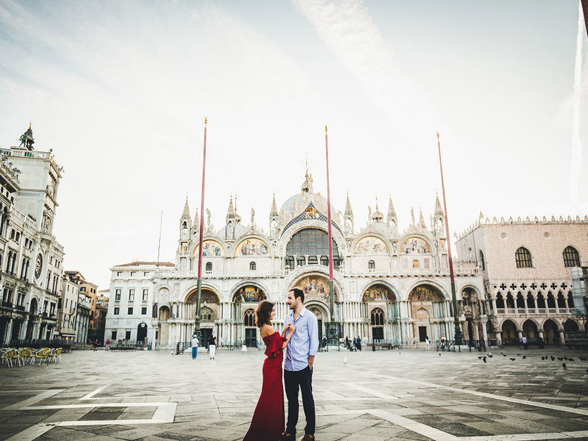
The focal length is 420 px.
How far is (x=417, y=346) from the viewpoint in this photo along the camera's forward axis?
40.1 m

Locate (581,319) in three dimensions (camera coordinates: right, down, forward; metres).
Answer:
(27.60, 9.52, 41.38)

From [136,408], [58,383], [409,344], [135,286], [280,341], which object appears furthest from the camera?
[135,286]

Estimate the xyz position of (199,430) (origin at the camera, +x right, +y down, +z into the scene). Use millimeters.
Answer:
(-1157, 2576, 5141)

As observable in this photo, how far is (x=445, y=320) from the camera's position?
1610 inches

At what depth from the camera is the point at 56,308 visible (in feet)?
145

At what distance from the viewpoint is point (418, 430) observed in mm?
5153

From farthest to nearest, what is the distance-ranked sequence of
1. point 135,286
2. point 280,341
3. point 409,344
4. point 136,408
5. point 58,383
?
point 135,286
point 409,344
point 58,383
point 136,408
point 280,341

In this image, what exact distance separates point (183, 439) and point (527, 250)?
48.4 metres

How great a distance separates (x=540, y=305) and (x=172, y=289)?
123ft

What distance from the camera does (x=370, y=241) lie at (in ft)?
145

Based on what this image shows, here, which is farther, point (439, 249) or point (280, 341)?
point (439, 249)

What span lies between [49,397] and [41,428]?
10.2 ft

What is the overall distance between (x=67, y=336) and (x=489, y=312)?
50.0 m

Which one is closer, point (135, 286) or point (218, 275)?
point (218, 275)

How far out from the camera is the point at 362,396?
813 cm

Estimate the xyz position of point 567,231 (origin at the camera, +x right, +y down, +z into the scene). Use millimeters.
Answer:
(29093, 1169, 45829)

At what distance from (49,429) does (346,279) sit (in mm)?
37241

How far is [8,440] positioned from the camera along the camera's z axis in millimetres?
4616

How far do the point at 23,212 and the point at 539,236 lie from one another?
5080 cm

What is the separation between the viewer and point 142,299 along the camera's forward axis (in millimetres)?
58431

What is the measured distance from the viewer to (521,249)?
45566 millimetres

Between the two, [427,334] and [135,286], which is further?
[135,286]
